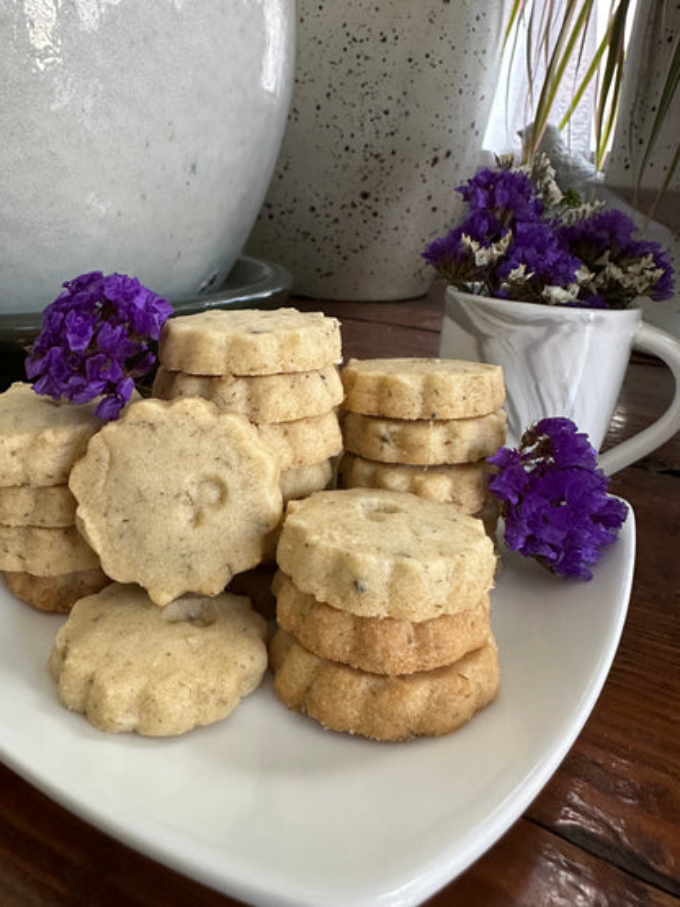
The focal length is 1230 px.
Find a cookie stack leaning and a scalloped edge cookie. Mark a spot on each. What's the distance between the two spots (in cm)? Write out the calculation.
Cookie stack leaning: at (384, 613), depth ≈ 28.1 cm
Scalloped edge cookie: at (386, 553), depth ≈ 28.3 cm
Gap across the image ≈ 1.4 cm
Depth gap = 28.3 - 28.1 = 0.2 cm
Total distance = √(gap across the image² + depth gap²) = √(1.4² + 0.2²) = 1.4 cm
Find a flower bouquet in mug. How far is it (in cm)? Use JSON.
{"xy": [548, 245], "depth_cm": 42.7}
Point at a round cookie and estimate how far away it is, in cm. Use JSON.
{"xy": [383, 693], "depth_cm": 28.1}
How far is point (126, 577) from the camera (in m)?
0.305
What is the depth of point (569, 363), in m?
0.429
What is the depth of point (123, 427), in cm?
30.9
